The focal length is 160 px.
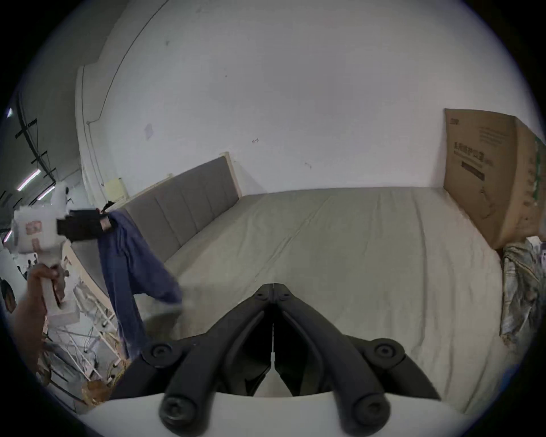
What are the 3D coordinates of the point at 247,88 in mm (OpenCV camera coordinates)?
(-174, -880, 857)

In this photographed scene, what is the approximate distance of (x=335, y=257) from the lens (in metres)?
0.50

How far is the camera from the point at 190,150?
1.33 metres

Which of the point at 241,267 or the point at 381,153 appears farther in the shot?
the point at 381,153

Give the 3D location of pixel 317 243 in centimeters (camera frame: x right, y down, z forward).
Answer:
(16.9, 9.4, 58.8)

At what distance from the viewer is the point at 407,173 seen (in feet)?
2.42

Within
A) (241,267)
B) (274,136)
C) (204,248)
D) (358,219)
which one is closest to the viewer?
(241,267)

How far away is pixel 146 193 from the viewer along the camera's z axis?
0.65 m

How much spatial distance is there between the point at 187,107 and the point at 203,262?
133.8 cm

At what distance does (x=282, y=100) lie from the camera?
0.83 meters

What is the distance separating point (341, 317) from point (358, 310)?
46 millimetres

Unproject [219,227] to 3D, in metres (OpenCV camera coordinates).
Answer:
(-0.324, 0.053, 0.936)

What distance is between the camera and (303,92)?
0.76 meters

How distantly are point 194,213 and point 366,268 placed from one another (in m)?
0.92

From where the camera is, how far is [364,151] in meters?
0.81

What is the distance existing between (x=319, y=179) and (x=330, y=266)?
0.70 m

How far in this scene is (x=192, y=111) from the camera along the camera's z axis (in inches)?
43.00

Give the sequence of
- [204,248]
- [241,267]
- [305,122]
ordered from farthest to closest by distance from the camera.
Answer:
[305,122]
[204,248]
[241,267]

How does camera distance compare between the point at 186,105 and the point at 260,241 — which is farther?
the point at 186,105

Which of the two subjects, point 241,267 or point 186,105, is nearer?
point 241,267

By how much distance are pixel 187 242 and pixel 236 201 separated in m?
0.53

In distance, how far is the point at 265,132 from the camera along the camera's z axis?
3.270 ft

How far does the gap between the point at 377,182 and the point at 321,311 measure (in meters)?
0.87
